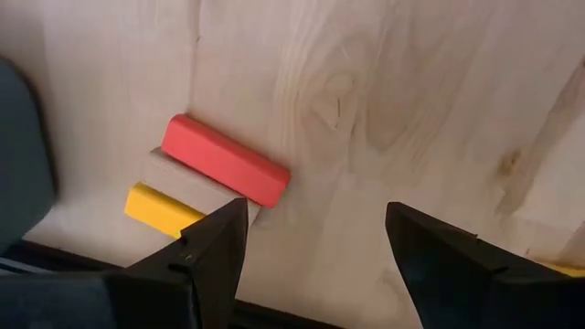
<question>Which side of the yellow block at column 153, row 208 is its near side to the gripper, left or right, as the camera sees it?
A: left
B: right</question>
<answer>B: right</answer>
<question>For the quickest grab of the yellow block at column 153, row 208, should the gripper parked at the left or right edge of the picture be used?
A: left
B: right</question>
<answer>A: left</answer>
<question>Starting a slow downward pan at the top of the picture, which would a viewer see before the other: the yellow block at column 153, row 208 or the red block at column 214, row 154?
A: the red block
B: the yellow block</question>
<answer>A: the red block</answer>
